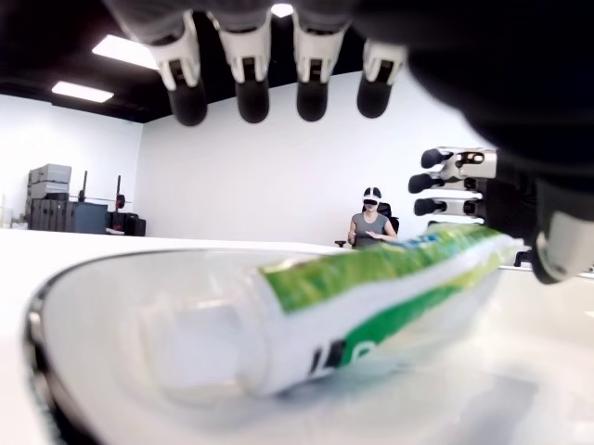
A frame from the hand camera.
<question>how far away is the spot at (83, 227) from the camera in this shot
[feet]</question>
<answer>12.6</answer>
